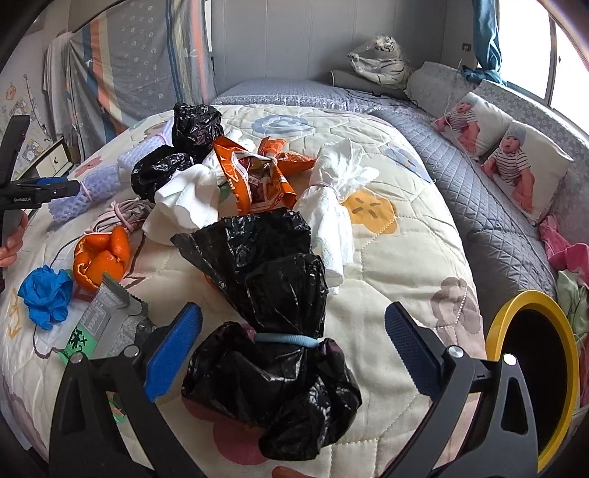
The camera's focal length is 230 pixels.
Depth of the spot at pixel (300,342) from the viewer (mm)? 90
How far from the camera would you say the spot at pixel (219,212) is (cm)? 20.9
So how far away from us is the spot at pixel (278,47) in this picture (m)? 1.515
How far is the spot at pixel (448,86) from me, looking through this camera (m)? 1.057
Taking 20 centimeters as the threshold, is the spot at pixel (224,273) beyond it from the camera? no
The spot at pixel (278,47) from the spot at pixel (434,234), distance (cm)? 222.0
